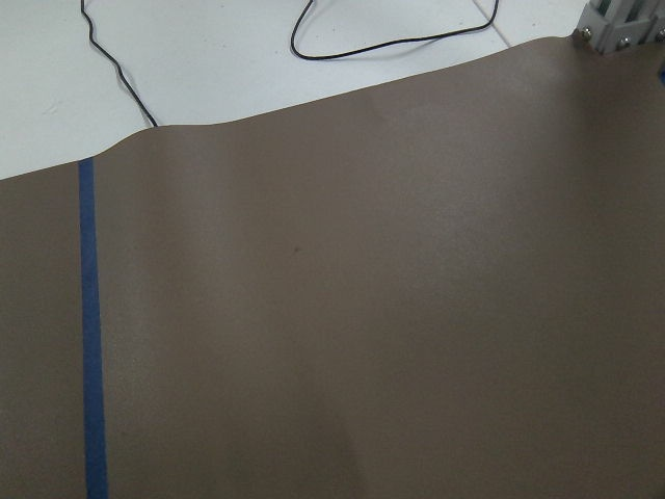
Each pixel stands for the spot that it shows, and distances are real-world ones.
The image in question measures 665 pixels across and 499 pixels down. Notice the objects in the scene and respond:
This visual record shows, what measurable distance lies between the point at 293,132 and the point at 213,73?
0.812 feet

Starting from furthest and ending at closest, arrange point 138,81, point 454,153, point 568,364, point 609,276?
point 138,81 > point 454,153 > point 609,276 > point 568,364

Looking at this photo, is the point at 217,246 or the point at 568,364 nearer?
the point at 568,364

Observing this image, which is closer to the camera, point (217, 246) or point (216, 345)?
point (216, 345)

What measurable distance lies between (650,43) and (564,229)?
0.595 feet

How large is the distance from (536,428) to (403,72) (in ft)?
1.296

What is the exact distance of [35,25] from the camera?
589mm

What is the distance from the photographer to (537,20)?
541 millimetres

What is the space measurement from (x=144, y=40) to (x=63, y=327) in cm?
41.9

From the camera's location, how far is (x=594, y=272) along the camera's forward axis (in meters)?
0.262

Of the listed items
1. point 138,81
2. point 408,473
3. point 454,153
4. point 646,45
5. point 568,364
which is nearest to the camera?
point 408,473

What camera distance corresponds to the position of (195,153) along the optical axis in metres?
0.322

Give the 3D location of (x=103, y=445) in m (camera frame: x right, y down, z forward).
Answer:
(-0.110, 0.092, 0.231)

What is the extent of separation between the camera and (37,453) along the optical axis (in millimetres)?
231

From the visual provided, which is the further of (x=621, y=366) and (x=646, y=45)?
(x=646, y=45)

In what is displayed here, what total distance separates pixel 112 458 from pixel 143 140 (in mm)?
200

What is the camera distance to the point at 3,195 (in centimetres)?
31.4

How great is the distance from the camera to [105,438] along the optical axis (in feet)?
0.762

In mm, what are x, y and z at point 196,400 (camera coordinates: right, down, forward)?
(-67, 73, 239)

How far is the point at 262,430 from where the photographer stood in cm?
23.0

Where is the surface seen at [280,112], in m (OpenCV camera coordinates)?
(-0.037, -0.098, 0.338)

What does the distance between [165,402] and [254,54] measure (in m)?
0.416

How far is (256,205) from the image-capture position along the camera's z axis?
29.8cm
